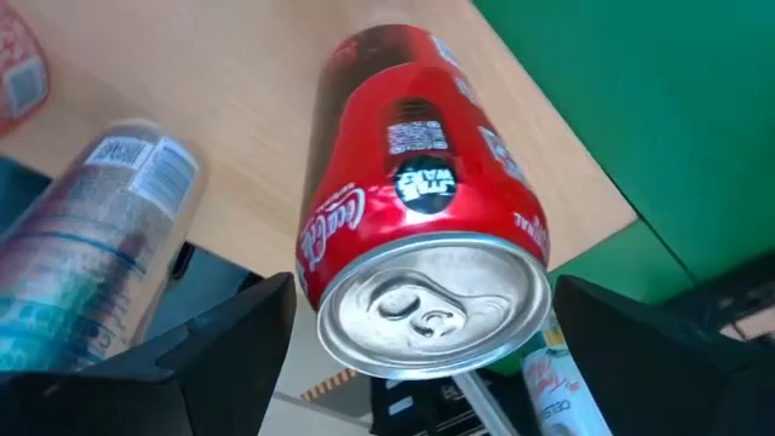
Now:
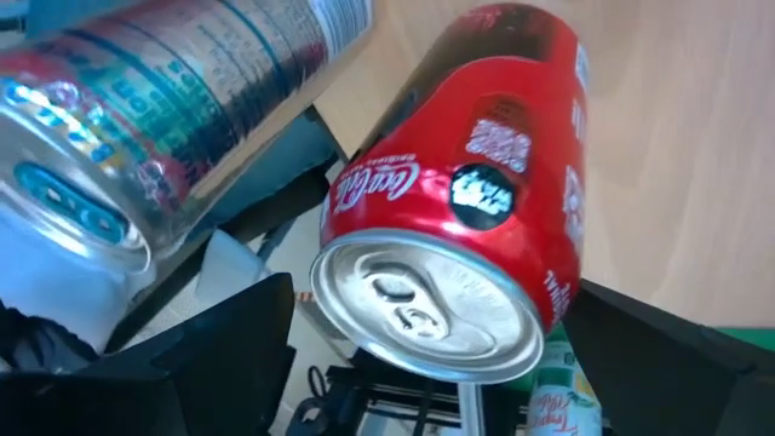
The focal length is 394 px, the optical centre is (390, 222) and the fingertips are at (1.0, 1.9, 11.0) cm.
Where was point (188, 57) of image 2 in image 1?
[35, 297]
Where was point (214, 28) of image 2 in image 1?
[50, 261]
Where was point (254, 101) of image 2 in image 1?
[112, 293]
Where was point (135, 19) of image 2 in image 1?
out of view
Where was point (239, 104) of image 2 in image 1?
[98, 305]
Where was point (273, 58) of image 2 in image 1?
[114, 252]
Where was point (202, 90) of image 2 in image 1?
[59, 315]
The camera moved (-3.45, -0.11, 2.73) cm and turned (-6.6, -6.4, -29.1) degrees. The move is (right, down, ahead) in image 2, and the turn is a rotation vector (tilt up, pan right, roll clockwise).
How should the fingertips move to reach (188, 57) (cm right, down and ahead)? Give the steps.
In image 1: (35, 297)
Lens distortion: small
Corrected for the turn = (35, 297) rotated by (6.6, 6.4, 29.1) degrees = (122, 92)
Parallax in x = 122 - 188 = -66 px
Pixels from centre = 122 - 390 = -268 px
Depth = (focal length * move right - pixels from centre * move ahead) / parallax = (394 * (-3.45) - (-268) * 2.73) / (-66) = (-1359.3 - (-731.64)) / (-66) = -627.66 / (-66) = 9.5 cm
Right of the camera = (x - centre x) * depth / focal length = (188 - 390) * 9.5 / 394 = -4.9 cm
Down from the camera = (y - centre y) * depth / focal length = (57 - 222) * 9.5 / 394 = -4.0 cm
From the fingertips = (right, down, depth) - fingertips = (-4.9, -4.0, 9.5) - (1.0, 1.9, 11.0) = (-5.9, -5.9, -1.5) cm
Between the fingers? no
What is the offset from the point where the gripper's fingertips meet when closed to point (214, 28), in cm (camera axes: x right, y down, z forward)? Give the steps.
In image 1: (50, 261)
Lens distortion: small
Corrected for the turn = (50, 261) rotated by (6.6, 6.4, 29.1) degrees = (146, 67)
Parallax in x = 146 - 214 = -68 px
Pixels from centre = 146 - 390 = -244 px
Depth = (focal length * move right - pixels from centre * move ahead) / parallax = (394 * (-3.45) - (-244) * 2.73) / (-68) = (-1359.3 - (-666.12)) / (-68) = -693.18 / (-68) = 10.2 cm
Right of the camera = (x - centre x) * depth / focal length = (214 - 390) * 10.2 / 394 = -4.6 cm
Down from the camera = (y - centre y) * depth / focal length = (28 - 222) * 10.2 / 394 = -5.0 cm
From the fingertips = (right, down, depth) - fingertips = (-4.6, -5.0, 10.2) - (1.0, 1.9, 11.0) = (-5.6, -6.9, -0.8) cm
Between the fingers? no
